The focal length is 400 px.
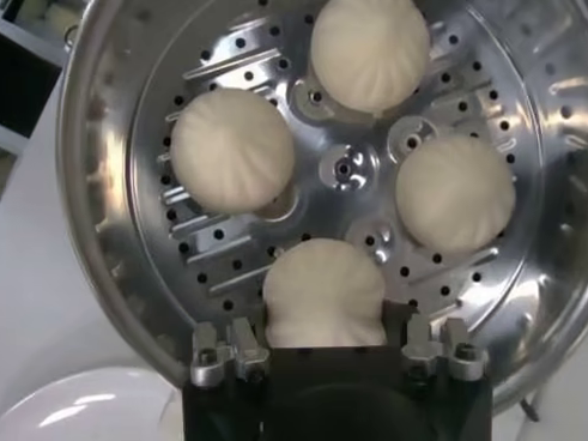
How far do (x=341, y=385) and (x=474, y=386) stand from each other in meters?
0.049

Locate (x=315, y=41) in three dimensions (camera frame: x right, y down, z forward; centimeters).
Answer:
(1.3, -10.3, 22.8)

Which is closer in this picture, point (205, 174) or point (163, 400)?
point (205, 174)

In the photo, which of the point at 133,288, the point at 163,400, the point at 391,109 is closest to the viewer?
the point at 133,288

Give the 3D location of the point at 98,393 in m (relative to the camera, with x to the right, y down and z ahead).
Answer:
(-0.187, 0.166, 0.384)

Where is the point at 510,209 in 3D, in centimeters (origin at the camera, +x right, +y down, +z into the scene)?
(12.7, -0.7, 22.3)

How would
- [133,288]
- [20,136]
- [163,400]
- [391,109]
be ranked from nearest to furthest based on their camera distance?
[133,288] < [391,109] < [163,400] < [20,136]

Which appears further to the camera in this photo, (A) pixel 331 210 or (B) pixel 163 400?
(B) pixel 163 400

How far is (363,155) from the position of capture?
25.9 centimetres

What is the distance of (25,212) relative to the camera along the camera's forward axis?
16.04 inches

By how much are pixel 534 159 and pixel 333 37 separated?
0.149 meters

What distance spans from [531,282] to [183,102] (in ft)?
0.814

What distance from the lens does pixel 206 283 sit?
26.1 cm

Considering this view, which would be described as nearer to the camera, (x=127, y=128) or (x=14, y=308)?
(x=127, y=128)

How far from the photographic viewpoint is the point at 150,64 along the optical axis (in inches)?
9.76

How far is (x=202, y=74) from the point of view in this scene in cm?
26.4

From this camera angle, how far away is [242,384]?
0.467 feet

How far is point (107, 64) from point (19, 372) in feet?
1.138

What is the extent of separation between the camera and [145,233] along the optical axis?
253 mm

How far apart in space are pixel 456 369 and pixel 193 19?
0.814 feet

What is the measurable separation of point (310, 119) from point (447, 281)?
13.9 cm

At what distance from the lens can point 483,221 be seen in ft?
0.726

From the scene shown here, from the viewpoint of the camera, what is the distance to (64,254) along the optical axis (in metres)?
0.407
